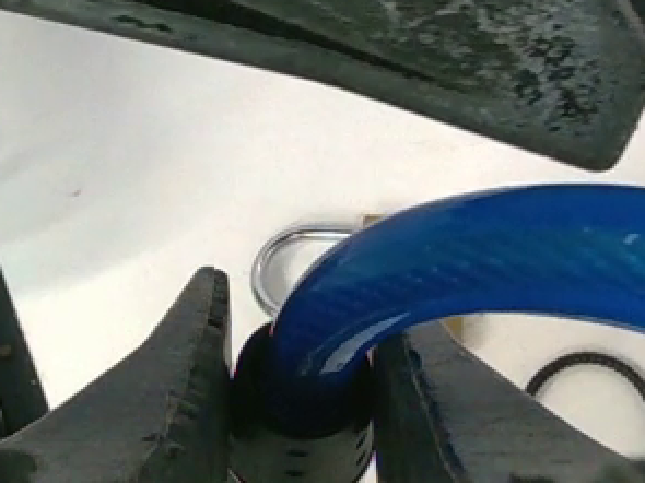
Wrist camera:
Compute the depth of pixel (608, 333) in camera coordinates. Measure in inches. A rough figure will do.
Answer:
roughly 17 inches
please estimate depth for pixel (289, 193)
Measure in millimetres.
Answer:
roughly 484 millimetres
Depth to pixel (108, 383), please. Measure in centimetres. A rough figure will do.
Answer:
roughly 10 centimetres
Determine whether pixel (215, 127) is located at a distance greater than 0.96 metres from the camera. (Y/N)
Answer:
N
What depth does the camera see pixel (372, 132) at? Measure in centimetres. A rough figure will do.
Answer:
roughly 50 centimetres
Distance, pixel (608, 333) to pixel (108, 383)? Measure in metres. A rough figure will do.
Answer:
roughly 0.36 metres
